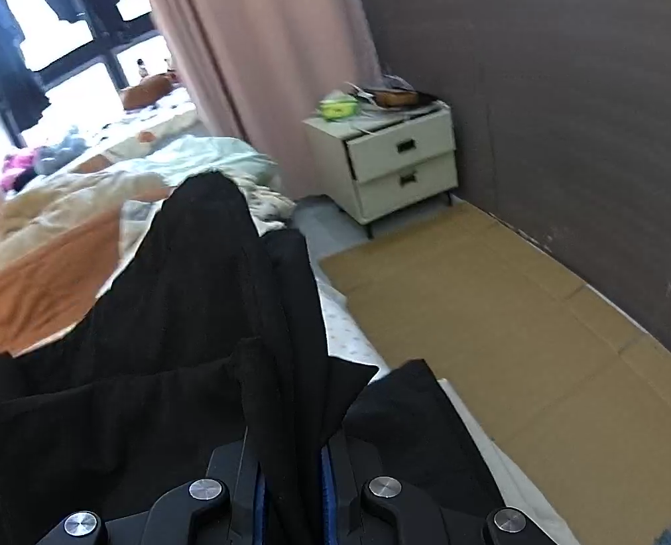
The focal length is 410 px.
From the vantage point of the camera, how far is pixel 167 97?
1823 mm

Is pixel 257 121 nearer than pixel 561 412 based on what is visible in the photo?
No

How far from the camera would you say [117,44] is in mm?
1926

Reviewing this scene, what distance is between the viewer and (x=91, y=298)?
801 mm

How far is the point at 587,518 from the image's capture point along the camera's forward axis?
57.8cm

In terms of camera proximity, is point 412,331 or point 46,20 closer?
point 412,331

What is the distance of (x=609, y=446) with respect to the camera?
67.5 centimetres

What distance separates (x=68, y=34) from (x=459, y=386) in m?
2.678

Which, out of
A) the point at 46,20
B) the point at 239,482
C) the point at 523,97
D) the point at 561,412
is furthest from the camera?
the point at 46,20

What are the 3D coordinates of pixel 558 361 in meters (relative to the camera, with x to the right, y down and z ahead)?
(0.557, 0.205, 0.887)

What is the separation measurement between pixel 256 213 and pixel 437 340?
566 millimetres

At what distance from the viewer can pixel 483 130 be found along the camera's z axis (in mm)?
1229

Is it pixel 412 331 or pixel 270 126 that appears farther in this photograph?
pixel 270 126

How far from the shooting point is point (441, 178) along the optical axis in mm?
1437

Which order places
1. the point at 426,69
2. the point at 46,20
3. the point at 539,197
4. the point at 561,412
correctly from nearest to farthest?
the point at 561,412 → the point at 539,197 → the point at 426,69 → the point at 46,20

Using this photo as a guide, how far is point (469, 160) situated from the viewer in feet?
4.537

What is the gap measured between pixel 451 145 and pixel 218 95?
861 millimetres

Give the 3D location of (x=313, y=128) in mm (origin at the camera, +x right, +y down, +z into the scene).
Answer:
(-72, -529, 1435)

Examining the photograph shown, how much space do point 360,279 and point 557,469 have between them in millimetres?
843

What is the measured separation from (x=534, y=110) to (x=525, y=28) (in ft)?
0.760

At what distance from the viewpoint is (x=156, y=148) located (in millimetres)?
1460

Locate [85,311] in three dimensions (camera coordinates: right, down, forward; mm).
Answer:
(-543, 77, 770)

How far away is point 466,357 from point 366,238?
66.7 centimetres
